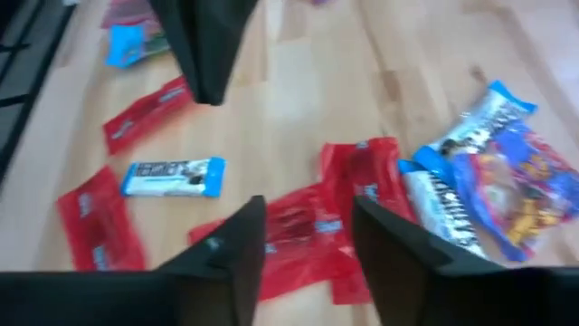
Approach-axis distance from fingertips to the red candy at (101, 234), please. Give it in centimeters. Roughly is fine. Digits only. 10
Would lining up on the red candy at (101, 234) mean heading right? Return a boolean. false
